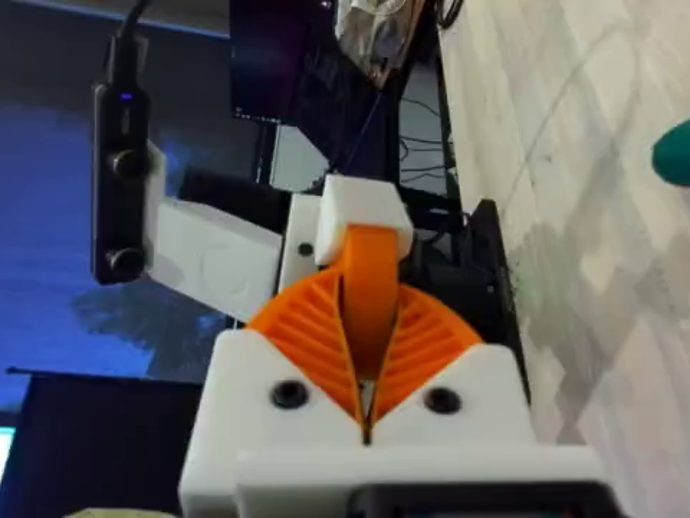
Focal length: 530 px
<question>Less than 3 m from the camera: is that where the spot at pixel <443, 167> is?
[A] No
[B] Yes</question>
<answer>B</answer>
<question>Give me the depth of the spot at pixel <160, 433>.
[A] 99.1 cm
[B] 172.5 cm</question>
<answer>B</answer>
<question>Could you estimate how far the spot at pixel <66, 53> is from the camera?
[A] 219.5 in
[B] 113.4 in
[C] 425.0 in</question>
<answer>B</answer>
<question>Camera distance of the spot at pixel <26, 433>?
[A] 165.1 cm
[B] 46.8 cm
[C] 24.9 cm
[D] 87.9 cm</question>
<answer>A</answer>
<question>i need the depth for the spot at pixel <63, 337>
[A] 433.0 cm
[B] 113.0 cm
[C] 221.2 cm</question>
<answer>C</answer>
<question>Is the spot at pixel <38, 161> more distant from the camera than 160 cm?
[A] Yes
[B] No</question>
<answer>A</answer>
